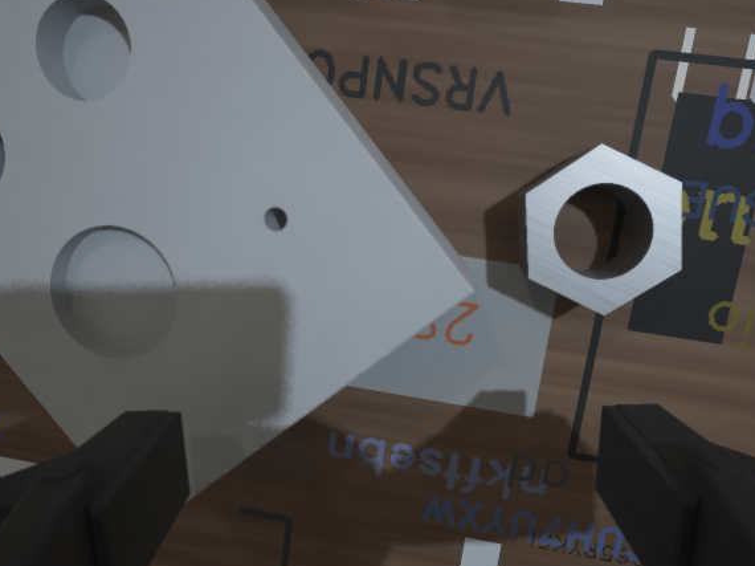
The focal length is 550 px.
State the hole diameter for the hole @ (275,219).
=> ~5 millimetres
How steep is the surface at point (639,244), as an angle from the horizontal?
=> ~90 degrees
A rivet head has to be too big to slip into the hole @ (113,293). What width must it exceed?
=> ~28 millimetres
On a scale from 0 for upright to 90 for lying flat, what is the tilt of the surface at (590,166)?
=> ~90 degrees
